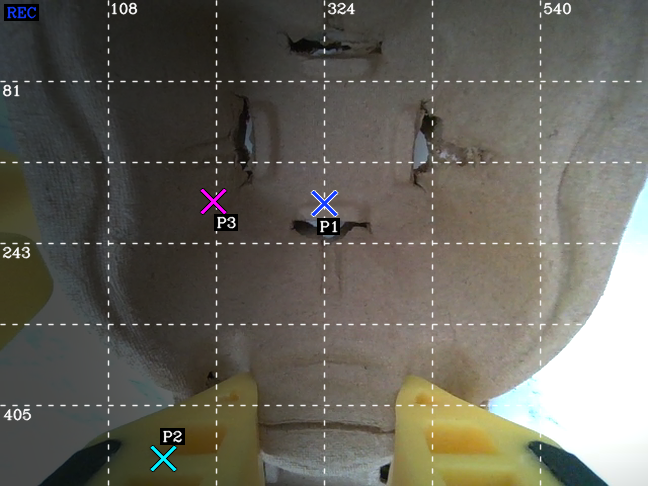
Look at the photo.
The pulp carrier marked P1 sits 11.3 cm from the camera.
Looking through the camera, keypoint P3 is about 9.9 cm away.
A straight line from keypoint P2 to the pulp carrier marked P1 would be 7.3 cm long.
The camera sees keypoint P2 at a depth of 5.9 cm.
